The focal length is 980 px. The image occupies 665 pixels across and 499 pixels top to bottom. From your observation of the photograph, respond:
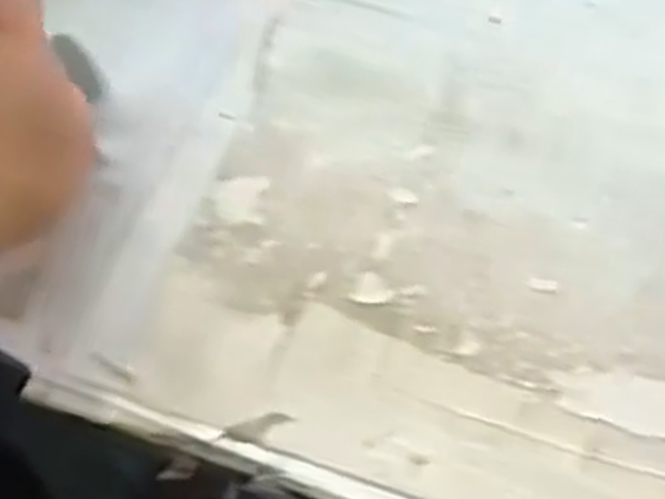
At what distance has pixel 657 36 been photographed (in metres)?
0.506

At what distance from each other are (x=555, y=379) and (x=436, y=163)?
11.9 cm

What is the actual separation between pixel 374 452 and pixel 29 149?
0.174m

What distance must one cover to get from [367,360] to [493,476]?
0.071m

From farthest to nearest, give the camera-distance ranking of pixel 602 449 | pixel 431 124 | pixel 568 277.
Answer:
pixel 431 124
pixel 568 277
pixel 602 449

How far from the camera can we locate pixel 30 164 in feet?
1.183

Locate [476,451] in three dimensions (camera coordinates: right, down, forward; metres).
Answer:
(0.058, 0.080, 0.390)

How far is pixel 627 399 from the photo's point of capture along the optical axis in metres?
0.400

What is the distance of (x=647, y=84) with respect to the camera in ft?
1.604

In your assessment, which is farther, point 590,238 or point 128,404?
point 590,238

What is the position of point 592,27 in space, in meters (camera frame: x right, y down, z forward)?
(0.137, -0.117, 0.512)

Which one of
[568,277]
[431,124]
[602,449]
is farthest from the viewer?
[431,124]

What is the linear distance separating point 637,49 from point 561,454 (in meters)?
0.229

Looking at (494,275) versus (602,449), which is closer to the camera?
(602,449)

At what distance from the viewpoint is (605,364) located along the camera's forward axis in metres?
0.409

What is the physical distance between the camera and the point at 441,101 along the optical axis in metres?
0.484

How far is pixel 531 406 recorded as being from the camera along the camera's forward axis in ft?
1.307

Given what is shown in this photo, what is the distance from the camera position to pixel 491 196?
0.455 m

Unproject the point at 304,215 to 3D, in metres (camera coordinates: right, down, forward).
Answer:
(-0.012, -0.016, 0.451)

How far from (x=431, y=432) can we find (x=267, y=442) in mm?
66

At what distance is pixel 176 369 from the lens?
1.343 feet

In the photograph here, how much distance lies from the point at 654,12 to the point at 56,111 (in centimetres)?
31.7

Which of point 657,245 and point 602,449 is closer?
point 602,449
